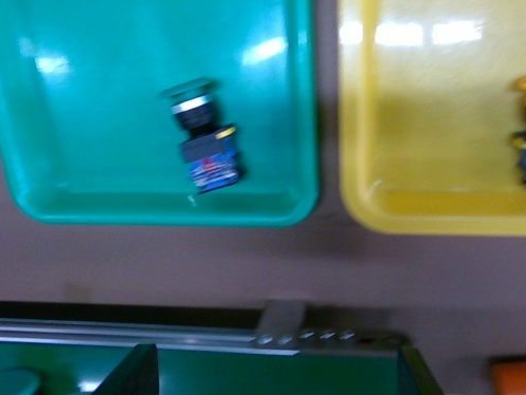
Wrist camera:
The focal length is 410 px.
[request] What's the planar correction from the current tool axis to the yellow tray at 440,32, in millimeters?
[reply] right by 101 mm, up by 165 mm
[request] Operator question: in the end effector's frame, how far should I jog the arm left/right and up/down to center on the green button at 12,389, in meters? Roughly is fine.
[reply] left by 0.23 m, down by 0.10 m
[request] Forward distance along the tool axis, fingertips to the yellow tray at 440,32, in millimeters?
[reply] about 130 mm
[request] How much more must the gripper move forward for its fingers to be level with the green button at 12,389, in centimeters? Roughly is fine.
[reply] about 15 cm
